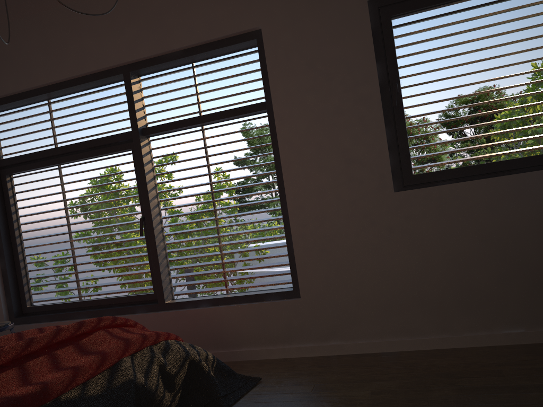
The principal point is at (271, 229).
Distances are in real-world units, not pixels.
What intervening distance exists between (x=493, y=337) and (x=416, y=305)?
50cm

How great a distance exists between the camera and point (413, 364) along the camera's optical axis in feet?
9.43

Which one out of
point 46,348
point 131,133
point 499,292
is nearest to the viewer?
point 46,348

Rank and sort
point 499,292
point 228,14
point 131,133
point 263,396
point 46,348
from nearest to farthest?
1. point 46,348
2. point 263,396
3. point 499,292
4. point 228,14
5. point 131,133

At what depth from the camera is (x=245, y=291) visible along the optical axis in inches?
143

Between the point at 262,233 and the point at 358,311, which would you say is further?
the point at 262,233

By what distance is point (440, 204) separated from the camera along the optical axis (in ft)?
9.96

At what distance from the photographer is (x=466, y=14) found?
2991 millimetres

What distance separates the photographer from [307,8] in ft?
10.4

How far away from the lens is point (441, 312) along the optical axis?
3078 millimetres

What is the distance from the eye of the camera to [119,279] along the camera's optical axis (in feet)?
12.9

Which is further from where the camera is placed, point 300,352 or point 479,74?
point 300,352

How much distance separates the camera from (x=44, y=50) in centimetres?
377

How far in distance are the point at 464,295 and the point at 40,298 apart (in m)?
3.48

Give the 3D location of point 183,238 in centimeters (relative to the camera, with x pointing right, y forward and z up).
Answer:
(-70, 374, -8)

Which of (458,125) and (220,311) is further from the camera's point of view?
(220,311)

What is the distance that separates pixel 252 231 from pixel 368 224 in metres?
0.90

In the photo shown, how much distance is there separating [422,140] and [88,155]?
263cm

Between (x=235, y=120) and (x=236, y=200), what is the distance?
1.97ft

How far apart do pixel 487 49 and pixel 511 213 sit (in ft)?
3.45

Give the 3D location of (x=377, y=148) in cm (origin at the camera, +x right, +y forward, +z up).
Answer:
(70, 312, 54)

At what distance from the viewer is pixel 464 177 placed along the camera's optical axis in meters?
3.07

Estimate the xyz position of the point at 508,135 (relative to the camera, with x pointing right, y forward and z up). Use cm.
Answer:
(150, 297, 59)
